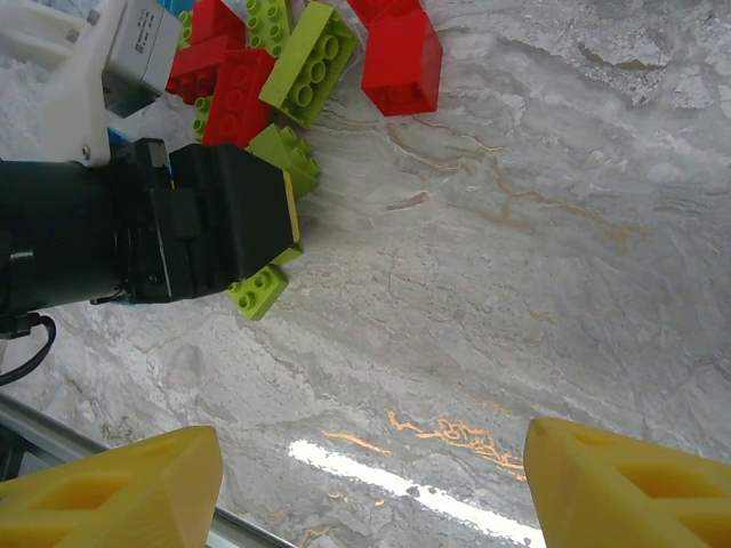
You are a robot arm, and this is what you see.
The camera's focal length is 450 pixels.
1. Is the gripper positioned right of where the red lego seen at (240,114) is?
yes
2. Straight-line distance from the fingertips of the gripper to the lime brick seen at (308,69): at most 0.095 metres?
no
